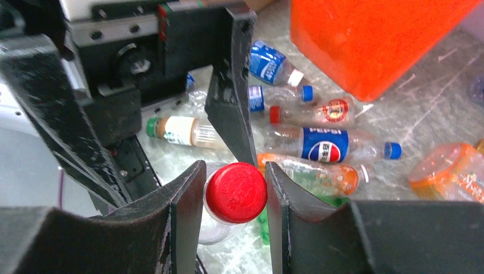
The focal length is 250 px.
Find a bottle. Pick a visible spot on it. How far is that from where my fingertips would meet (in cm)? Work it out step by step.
Where the fingertips would meet: pixel (236, 167), depth ~ 14.9 cm
Bottle: pixel (331, 115), depth ~ 42.7 cm
Forward = object depth - fingertip depth = 42.7 - 14.9 = 27.8 cm
Right of the fingertips ~ 15.3 cm
Down from the fingertips ~ -5.4 cm
Straight-line distance = sqrt(forward**2 + right**2 + down**2) = sqrt(27.8**2 + 15.3**2 + (-5.4)**2) = 32.2 cm
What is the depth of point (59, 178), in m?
0.488
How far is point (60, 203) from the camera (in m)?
0.474
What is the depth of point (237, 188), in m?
0.126
